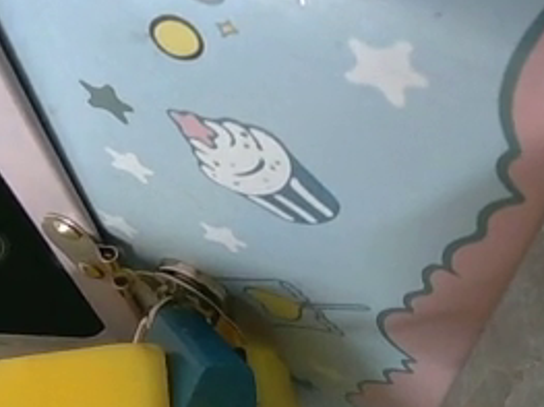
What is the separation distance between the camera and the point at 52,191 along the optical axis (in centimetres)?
12.2

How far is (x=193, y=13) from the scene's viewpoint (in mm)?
79

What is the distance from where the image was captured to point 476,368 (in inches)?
13.12

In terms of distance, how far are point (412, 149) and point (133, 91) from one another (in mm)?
33

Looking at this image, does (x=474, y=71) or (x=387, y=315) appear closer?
(x=474, y=71)

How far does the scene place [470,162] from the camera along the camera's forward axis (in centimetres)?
8.0

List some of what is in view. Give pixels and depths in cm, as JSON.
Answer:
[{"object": "padlock", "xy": [212, 381], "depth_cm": 12.3}]

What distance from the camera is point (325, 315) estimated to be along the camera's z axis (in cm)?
11.7

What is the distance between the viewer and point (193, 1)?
0.078m

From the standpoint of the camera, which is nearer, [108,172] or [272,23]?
[272,23]

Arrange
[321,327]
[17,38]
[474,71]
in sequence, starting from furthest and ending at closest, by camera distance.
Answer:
[321,327]
[17,38]
[474,71]

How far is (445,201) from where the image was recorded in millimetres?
86

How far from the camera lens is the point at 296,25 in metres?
0.075

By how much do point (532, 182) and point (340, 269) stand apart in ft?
0.107

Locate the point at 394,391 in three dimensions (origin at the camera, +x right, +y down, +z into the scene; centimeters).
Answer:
(1.9, 3.0, 12.7)

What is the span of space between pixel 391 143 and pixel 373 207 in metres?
0.012

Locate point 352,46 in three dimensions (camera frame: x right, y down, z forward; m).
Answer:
(0.007, -0.014, 0.074)

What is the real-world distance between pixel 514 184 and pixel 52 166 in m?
0.065
